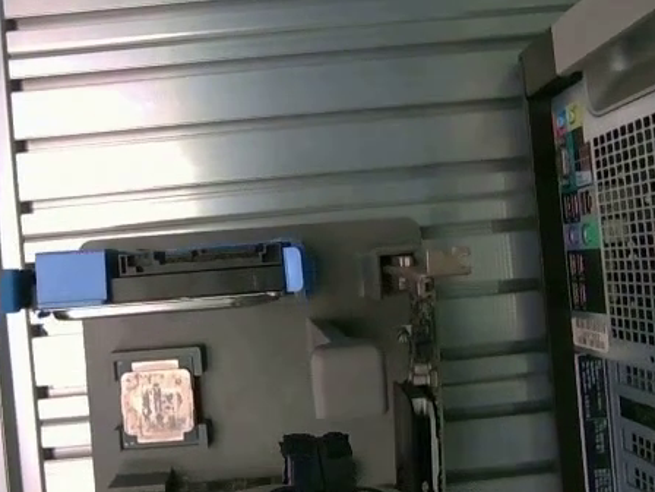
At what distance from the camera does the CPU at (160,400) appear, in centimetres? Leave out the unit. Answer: 33.7
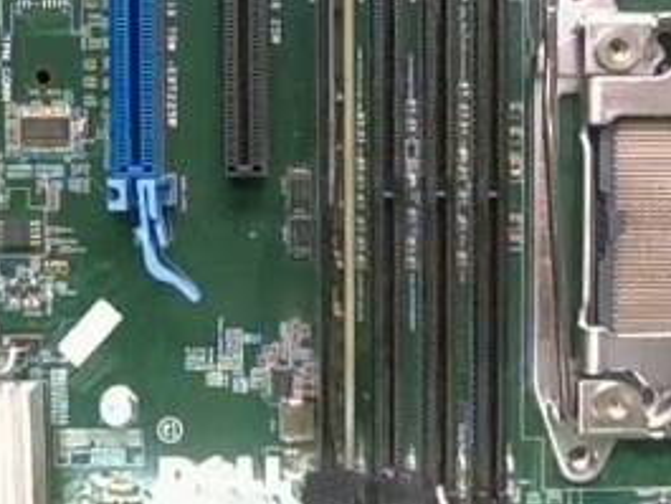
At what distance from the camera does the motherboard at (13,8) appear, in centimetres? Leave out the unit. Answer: 19.3
